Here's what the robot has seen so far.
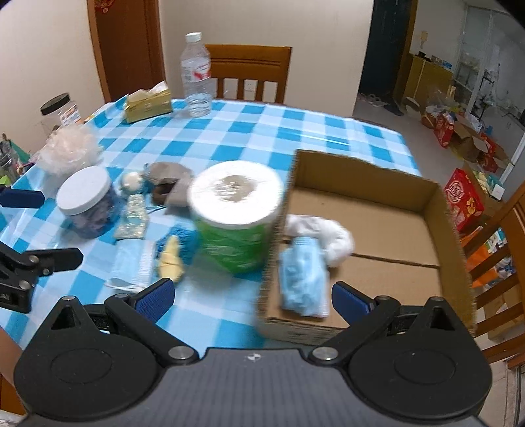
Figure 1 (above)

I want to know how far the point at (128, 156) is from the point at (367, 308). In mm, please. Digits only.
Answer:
514
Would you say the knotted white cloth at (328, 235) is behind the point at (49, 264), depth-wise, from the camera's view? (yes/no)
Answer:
Yes
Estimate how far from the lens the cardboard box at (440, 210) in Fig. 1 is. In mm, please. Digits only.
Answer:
301
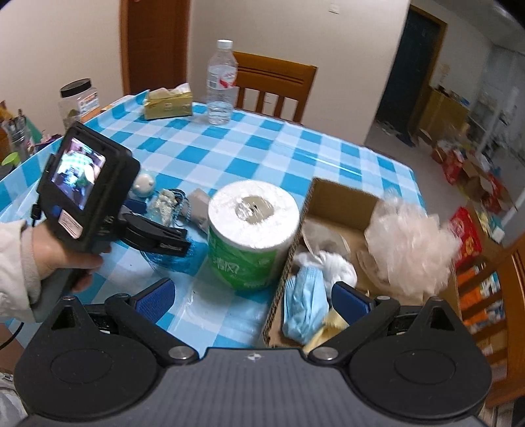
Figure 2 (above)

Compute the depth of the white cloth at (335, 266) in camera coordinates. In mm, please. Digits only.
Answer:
272
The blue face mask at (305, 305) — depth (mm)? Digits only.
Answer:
246
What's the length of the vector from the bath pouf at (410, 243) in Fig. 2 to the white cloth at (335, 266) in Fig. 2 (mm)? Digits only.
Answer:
94
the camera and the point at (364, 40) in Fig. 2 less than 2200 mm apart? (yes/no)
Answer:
Yes
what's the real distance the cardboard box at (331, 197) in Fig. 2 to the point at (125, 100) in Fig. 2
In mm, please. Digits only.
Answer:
651
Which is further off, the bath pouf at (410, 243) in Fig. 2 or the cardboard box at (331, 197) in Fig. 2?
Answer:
cardboard box
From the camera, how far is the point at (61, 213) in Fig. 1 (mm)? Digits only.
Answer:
351
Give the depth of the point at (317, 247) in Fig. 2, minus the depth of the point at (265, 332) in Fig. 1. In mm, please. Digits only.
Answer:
68
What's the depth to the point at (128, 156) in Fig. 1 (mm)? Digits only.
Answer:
457
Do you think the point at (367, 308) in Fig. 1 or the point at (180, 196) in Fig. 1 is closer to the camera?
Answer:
point at (367, 308) in Fig. 1
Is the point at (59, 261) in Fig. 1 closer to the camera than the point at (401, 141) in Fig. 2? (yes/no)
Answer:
Yes
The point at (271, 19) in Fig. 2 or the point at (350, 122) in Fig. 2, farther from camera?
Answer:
point at (350, 122) in Fig. 2
